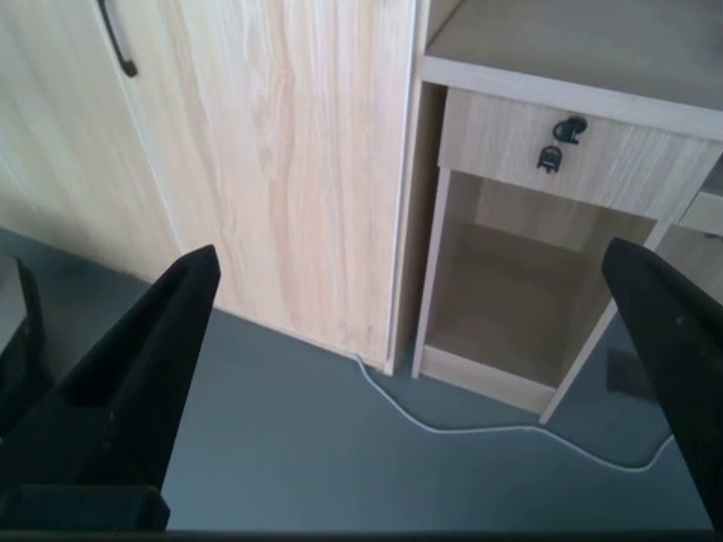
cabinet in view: Yes
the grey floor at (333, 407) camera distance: 0.927 m
